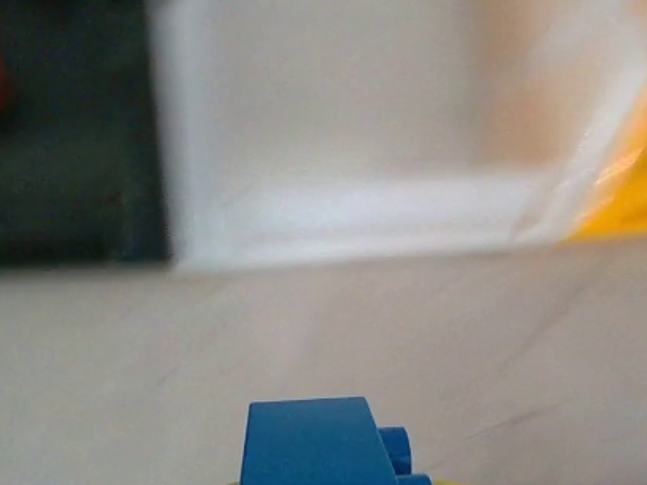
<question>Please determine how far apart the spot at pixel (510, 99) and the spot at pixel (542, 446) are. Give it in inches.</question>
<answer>approx 5 inches</answer>
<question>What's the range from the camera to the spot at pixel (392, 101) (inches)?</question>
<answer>Roughly 9 inches from the viewpoint.</answer>
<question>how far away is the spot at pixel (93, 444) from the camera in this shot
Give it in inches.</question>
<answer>Looks like 8 inches.</answer>
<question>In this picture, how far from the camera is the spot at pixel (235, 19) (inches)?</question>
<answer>About 8 inches.</answer>
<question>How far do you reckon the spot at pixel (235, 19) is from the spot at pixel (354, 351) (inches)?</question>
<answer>Looks like 5 inches.</answer>
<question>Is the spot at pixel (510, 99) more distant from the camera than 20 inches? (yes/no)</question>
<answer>no</answer>
